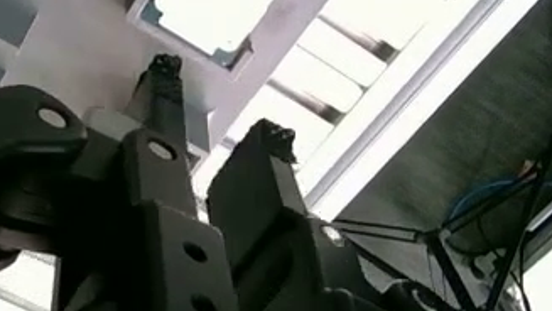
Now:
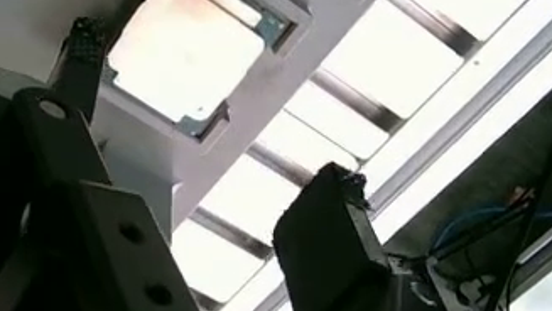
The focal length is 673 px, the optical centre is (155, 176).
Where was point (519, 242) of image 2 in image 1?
[528, 212]
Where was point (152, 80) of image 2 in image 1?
[191, 18]
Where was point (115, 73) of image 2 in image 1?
[160, 14]
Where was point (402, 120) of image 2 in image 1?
[397, 51]
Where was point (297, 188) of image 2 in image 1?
[312, 114]
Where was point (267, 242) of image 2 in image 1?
hidden
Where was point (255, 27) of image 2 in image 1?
out of view
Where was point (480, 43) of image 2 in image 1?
out of view
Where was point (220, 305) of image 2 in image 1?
hidden
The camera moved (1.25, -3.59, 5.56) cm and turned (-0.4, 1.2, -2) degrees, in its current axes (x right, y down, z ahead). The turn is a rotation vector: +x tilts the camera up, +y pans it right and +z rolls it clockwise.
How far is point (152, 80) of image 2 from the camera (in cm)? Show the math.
Match in image 1: (191, 18)
Lens distortion: small
Without the rotation = (191, 18) rotated by (0.4, -1.2, 2) degrees = (183, 14)
Shift in y = 14 − 80 = -66 px
Pixels from centre = 14 − 176 = -162 px
Depth = (focal length × move down − pixels from centre × move ahead) / shift = (673 × (-3.59) − (-162) × 5.56) / (-66) = (-2416.07 − (-900.72)) / (-66) = -1515.35 / (-66) = 23.0 cm
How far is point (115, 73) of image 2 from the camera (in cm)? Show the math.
Match in image 1: (160, 14)
Lens distortion: small
Without the rotation = (160, 14) rotated by (0.4, -1.2, 2) degrees = (152, 9)
Shift in y = 9 − 73 = -64 px
Pixels from centre = 9 − 176 = -167 px
Depth = (focal length × move down − pixels from centre × move ahead) / shift = (673 × (-3.59) − (-167) × 5.56) / (-64) = (-2416.07 − (-928.52)) / (-64) = -1487.55 / (-64) = 23.2 cm
